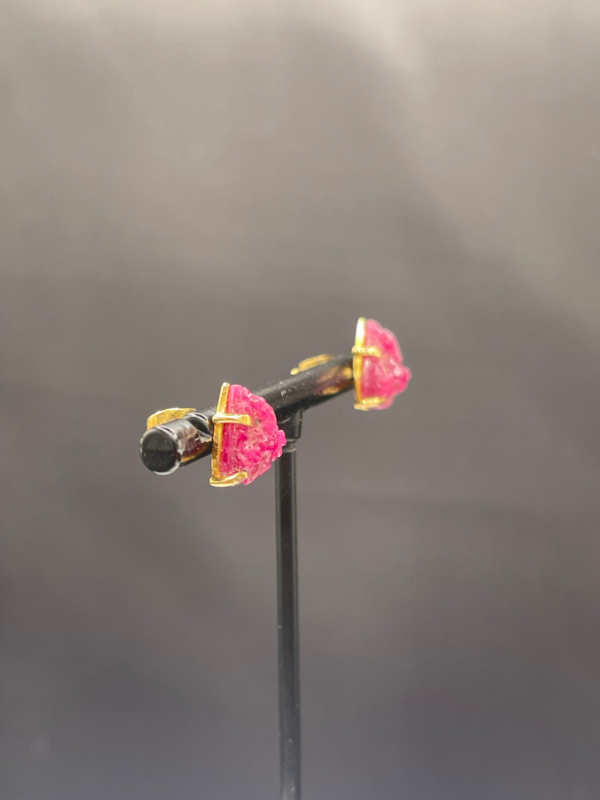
1. How long does the gold prong setting at [218, 440] measure from end to end, in centimeters?
1.3 cm
2. Tell me if the earring at [243, 437] is wider than 3 cm.
A. No
B. Yes
A
3. what is distance of the earring at [243, 437] to the camera
A. 16.9 cm
B. 10.0 cm
C. 3.5 cm
D. 5.9 cm
B
